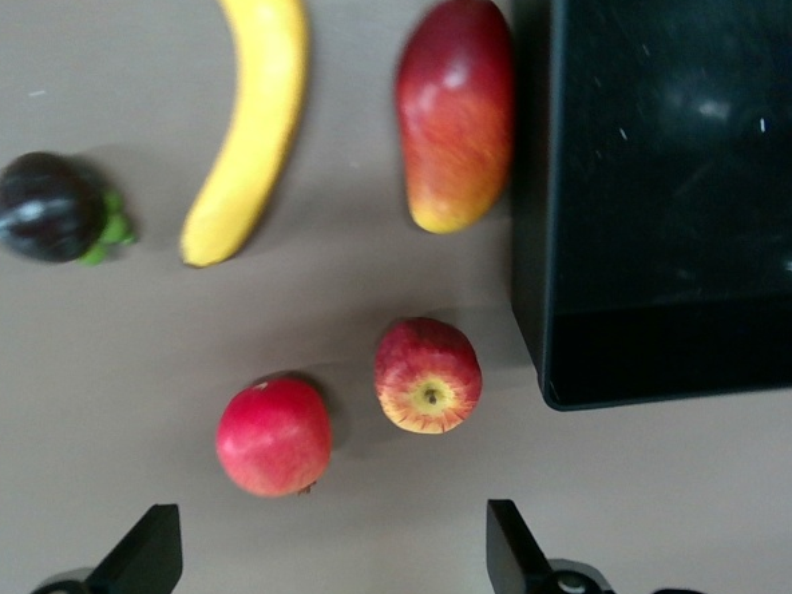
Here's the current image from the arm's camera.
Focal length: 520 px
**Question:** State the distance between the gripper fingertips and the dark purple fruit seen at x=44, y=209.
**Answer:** 23.3 cm

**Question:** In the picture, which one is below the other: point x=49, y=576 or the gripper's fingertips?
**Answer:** point x=49, y=576

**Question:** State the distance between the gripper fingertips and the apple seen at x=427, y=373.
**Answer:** 15.6 cm

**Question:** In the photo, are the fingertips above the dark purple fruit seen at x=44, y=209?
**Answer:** no

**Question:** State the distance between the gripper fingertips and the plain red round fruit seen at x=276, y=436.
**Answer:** 17.3 cm

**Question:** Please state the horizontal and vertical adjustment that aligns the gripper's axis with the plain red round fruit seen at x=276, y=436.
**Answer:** left 4.9 cm, down 2.8 cm

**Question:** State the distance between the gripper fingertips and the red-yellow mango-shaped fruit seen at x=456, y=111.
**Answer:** 19.5 cm

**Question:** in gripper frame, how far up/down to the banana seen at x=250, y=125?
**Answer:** up 15.5 cm

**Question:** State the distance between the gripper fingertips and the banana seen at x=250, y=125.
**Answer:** 20.7 cm

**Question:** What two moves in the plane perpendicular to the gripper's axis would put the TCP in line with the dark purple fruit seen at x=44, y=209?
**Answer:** left 16.5 cm, up 11.0 cm

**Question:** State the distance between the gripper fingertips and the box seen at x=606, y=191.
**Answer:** 27.0 cm

